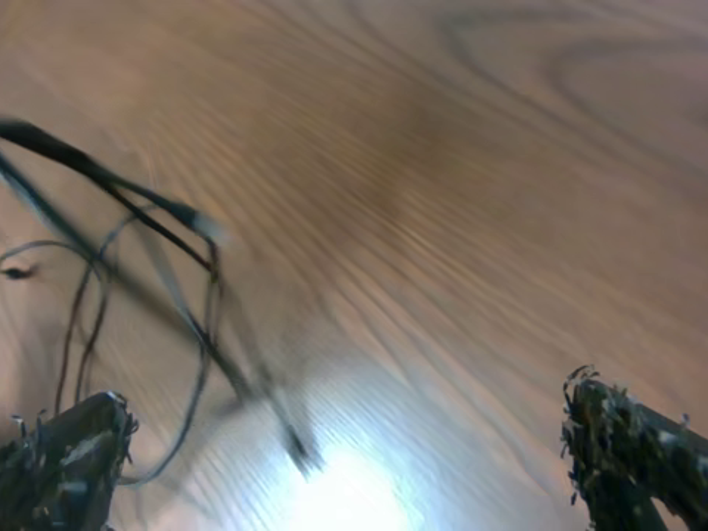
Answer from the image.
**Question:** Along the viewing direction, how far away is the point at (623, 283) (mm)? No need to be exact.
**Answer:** 294 millimeters

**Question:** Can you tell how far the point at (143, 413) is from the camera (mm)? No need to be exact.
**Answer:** 432 millimeters

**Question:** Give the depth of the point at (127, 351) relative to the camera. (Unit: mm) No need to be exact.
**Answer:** 458 millimeters

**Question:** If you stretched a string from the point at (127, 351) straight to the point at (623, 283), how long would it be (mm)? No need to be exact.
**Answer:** 424 millimeters

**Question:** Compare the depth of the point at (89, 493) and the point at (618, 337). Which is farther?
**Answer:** The point at (618, 337)

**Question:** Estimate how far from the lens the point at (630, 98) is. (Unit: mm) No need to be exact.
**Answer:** 316 millimeters

